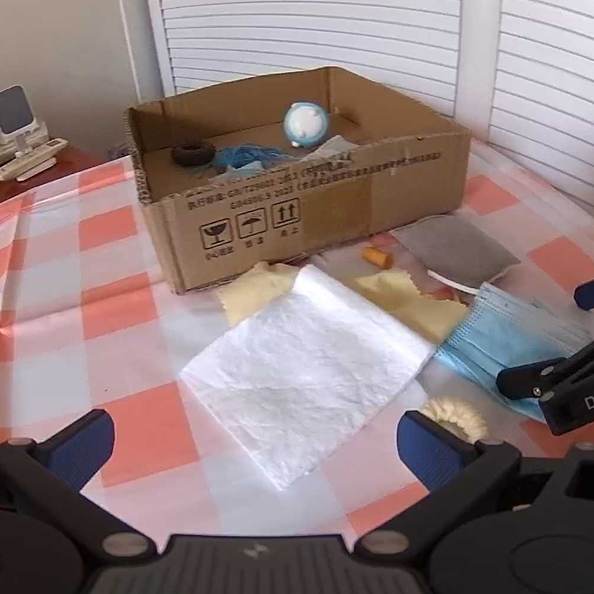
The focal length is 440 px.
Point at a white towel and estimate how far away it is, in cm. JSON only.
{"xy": [305, 370], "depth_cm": 24.7}
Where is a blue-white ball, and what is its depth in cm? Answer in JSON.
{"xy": [305, 121], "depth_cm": 40.1}
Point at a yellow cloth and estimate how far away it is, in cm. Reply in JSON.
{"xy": [390, 289], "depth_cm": 27.2}
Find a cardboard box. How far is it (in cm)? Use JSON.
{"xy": [212, 225], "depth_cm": 27.8}
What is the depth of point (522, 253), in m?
0.305
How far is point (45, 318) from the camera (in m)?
0.309
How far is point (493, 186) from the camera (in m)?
0.375
